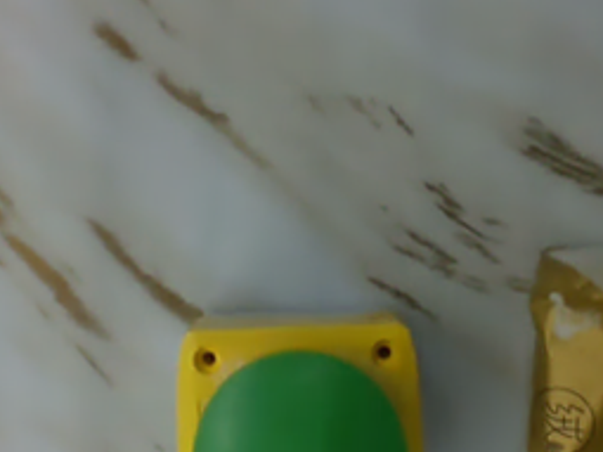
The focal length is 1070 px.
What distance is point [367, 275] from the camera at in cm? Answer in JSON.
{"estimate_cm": 39}
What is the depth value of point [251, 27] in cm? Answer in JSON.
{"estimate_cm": 39}
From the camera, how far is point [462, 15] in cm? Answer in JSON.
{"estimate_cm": 39}
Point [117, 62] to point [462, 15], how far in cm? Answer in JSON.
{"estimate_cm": 13}
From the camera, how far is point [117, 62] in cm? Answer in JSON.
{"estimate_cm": 39}
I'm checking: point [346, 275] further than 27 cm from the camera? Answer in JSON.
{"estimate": true}
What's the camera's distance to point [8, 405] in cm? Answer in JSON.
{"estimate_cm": 39}
